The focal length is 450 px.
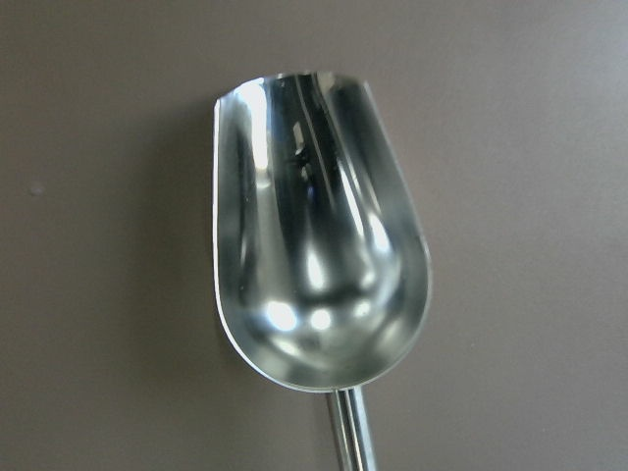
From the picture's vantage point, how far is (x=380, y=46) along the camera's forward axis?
26.6 centimetres

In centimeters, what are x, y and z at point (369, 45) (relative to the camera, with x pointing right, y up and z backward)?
(3.2, 11.0, -26.5)

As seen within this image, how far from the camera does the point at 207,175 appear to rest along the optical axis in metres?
0.26

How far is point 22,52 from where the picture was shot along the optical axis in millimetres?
242

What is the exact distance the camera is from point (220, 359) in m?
0.28

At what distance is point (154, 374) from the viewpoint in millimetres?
271

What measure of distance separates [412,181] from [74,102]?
19.8cm

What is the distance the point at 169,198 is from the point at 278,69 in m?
0.10

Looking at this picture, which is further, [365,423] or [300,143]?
[365,423]

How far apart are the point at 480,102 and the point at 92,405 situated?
0.30 m

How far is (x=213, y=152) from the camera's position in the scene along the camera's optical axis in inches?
10.29

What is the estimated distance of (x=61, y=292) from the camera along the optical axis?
25.9cm

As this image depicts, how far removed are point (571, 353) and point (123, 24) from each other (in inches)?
13.51

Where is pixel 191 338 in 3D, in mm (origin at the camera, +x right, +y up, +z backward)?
(-74, -62, -271)

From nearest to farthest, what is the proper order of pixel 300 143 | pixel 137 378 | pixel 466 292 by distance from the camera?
pixel 300 143 < pixel 137 378 < pixel 466 292

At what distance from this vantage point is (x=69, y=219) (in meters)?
0.26

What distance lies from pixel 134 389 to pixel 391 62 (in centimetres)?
24.6

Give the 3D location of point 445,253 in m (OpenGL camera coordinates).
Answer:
(0.082, -0.012, -0.286)

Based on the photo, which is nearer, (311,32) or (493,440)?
(311,32)

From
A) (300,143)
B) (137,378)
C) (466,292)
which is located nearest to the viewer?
(300,143)

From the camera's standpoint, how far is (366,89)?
0.26 meters

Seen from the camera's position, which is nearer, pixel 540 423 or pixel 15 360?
pixel 15 360

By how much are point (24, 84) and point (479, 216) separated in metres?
0.27
